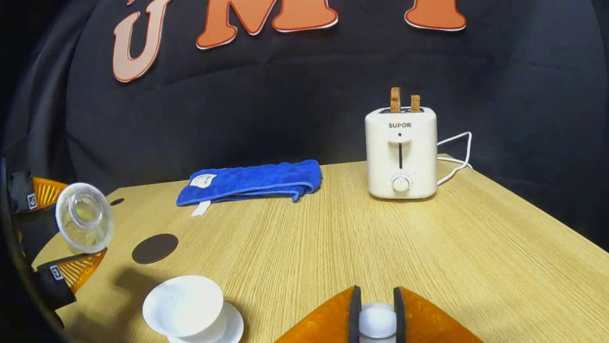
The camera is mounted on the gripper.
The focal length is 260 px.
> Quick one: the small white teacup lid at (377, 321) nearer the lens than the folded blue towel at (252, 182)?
Yes
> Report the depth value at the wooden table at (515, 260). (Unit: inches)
It's roughly 7.5 inches from the lens.
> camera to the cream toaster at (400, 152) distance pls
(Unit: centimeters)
38.7 centimeters.
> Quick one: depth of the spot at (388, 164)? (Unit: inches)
It's 15.9 inches away.
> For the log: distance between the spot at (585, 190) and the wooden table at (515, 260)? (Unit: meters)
Roughly 0.513 meters in a straight line.
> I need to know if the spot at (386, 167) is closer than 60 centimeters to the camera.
Yes
